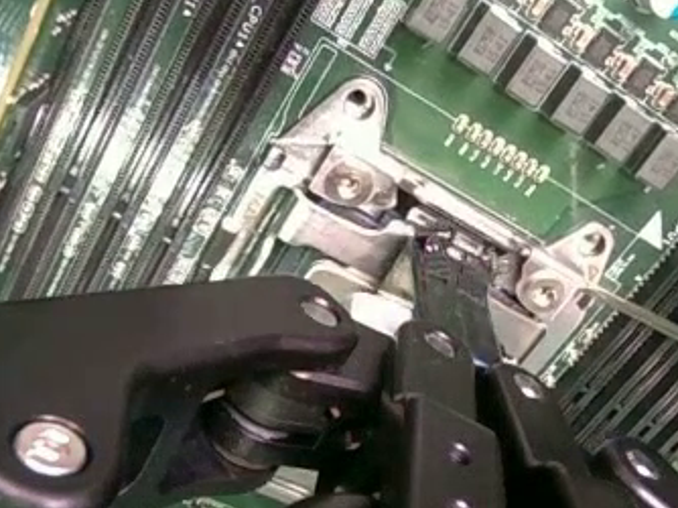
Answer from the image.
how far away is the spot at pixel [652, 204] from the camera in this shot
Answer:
6.3 inches
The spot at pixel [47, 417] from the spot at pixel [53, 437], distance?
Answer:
0.1 inches
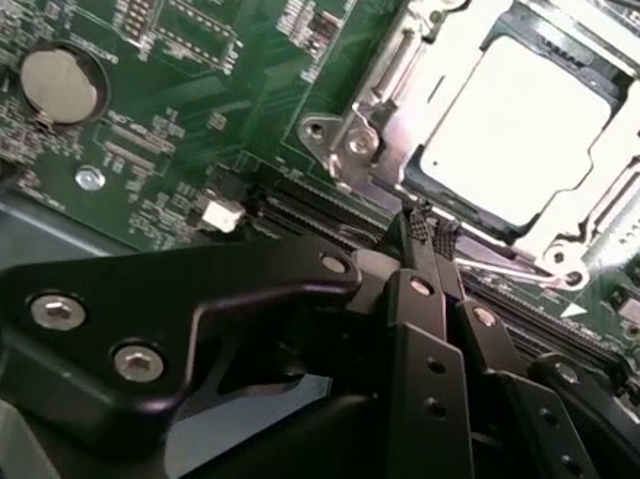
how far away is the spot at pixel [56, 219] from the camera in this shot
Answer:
7.3 inches
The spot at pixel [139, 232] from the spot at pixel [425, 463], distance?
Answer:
5.5 inches
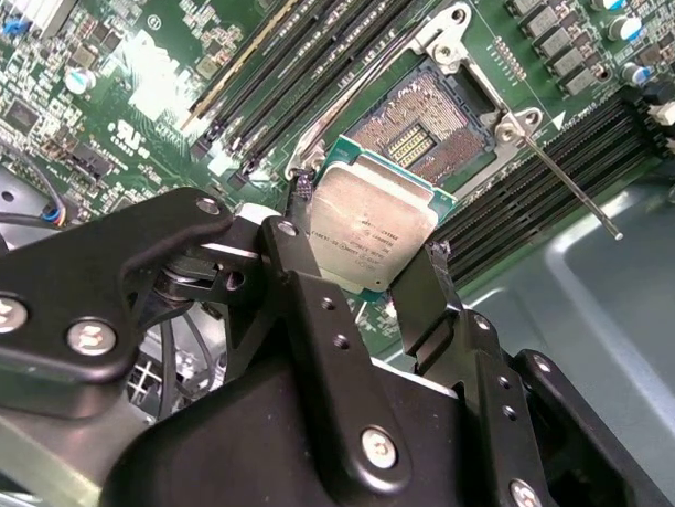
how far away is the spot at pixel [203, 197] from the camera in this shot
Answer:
4.2 inches
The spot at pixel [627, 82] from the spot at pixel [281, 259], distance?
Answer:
7.0 inches
